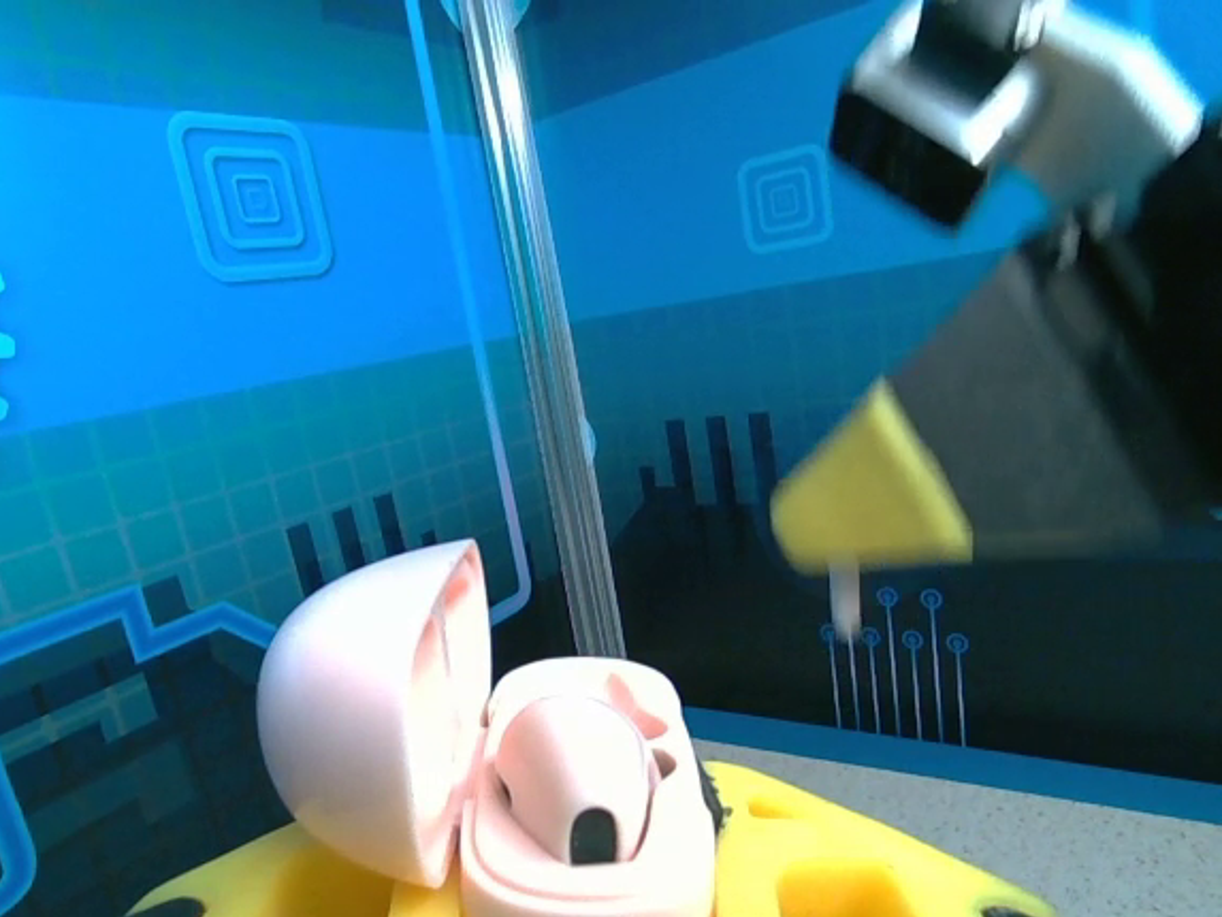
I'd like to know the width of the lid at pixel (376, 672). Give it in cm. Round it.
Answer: 2 centimetres wide.
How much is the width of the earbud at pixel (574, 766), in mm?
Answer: My estimate is 14 millimetres.
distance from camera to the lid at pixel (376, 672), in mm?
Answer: The camera is 66 millimetres from the lid at pixel (376, 672).
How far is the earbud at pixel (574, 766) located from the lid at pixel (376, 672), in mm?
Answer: Best guess: 18 millimetres.
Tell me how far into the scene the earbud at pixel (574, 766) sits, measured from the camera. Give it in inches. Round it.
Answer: About 3 inches from the camera.
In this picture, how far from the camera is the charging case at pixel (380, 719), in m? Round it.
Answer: Somewhere near 0.06 metres.
